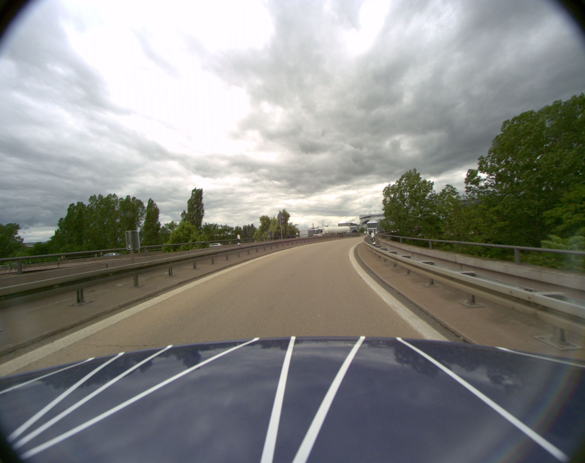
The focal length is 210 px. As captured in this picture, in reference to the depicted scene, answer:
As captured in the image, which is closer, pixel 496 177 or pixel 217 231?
pixel 496 177

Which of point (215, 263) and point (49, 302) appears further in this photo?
point (215, 263)

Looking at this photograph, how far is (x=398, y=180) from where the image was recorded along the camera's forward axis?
39.0 metres

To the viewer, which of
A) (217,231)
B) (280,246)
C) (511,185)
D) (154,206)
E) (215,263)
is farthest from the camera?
(154,206)

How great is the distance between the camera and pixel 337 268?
28.7 ft

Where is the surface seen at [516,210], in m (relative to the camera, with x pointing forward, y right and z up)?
(27.07, 29.41, 3.02)

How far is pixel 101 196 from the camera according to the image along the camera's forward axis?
2710 inches

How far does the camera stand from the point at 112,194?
67784 mm

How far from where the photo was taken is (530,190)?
2574cm

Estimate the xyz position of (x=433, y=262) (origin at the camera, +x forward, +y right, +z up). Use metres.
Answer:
(6.83, 4.64, -0.95)

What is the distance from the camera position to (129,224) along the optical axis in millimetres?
55990

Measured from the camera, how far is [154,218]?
176ft

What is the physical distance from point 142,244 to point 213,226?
25969mm

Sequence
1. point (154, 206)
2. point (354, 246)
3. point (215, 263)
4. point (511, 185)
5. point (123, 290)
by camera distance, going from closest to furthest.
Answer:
point (123, 290), point (215, 263), point (354, 246), point (511, 185), point (154, 206)

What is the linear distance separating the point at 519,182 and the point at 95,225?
3997 inches

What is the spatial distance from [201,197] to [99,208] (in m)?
44.6

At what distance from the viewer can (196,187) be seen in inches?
2083

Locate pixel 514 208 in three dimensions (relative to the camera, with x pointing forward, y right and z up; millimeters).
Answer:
(27062, 29069, 3364)

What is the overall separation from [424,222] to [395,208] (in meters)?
5.81

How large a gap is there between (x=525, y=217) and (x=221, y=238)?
54.3 m

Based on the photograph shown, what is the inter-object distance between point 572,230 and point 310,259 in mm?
31759

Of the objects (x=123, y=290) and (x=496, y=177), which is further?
(x=496, y=177)

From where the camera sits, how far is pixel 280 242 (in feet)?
59.7
